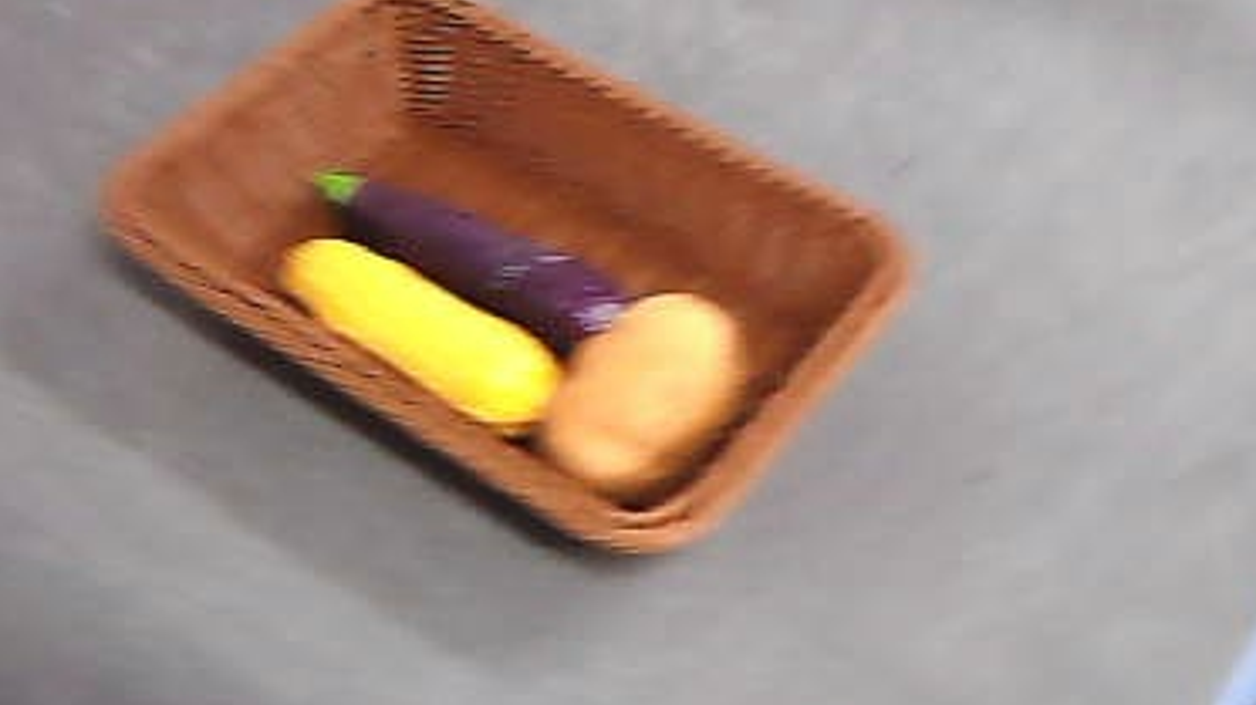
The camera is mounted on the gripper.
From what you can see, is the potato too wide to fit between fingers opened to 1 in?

yes

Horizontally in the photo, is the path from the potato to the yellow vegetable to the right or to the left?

left

